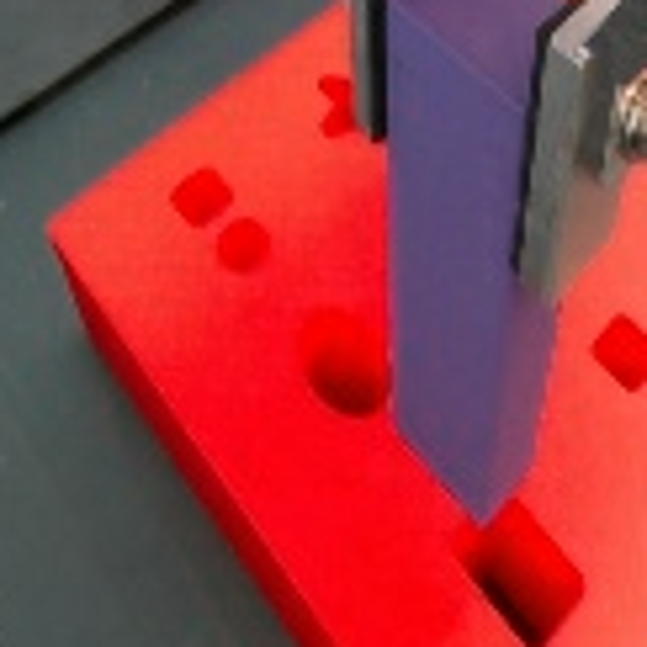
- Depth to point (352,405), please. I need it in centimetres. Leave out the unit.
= 30.9
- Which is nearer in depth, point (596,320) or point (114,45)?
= point (596,320)
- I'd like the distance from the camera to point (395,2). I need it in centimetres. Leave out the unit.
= 13.3
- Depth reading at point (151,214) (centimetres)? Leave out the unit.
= 30.6
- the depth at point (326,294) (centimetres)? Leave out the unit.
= 28.4
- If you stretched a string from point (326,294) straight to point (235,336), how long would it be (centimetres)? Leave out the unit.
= 3.2
